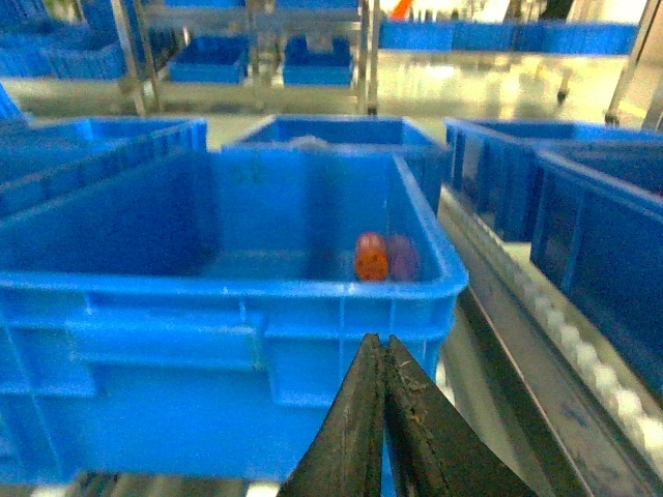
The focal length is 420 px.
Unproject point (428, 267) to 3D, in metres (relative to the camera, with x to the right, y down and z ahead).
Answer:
(0.062, 0.007, 0.282)

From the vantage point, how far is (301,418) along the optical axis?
255 mm

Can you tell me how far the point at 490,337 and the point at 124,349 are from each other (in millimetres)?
362

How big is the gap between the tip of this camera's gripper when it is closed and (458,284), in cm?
13.2

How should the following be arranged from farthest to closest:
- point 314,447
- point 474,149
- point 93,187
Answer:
point 474,149, point 93,187, point 314,447

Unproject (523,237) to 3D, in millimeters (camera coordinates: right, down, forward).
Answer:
(307, -32, 680)

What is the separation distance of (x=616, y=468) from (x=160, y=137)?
2.646 ft

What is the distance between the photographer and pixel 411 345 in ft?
0.753

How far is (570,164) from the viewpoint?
1.767 feet

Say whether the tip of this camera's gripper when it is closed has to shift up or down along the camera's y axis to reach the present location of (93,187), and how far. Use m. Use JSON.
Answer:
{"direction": "up", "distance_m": 0.090}

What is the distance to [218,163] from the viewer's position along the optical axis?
2.001 ft

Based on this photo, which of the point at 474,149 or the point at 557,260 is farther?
the point at 474,149

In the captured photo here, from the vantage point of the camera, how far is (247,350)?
0.215 meters

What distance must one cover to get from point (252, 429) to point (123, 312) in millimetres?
108

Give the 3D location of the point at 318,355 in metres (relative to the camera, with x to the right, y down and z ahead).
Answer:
(-0.011, 0.055, 0.232)

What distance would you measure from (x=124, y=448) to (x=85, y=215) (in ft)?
0.722

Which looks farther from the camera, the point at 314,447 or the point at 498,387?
the point at 498,387

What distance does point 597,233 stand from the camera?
0.481 m

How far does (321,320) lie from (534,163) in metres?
0.545

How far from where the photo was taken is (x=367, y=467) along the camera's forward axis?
63 millimetres

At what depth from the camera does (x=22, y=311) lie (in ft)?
0.751

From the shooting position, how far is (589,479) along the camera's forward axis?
285 millimetres

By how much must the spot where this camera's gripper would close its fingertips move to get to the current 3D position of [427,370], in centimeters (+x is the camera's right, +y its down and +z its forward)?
(4.3, 4.3, 14.0)

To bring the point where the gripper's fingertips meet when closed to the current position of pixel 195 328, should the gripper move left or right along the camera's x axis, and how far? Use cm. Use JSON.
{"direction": "left", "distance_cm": 8.2}

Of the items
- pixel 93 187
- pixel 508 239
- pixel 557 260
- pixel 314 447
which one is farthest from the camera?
pixel 508 239

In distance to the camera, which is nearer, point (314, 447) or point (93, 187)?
point (314, 447)

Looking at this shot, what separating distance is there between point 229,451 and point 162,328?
112 mm
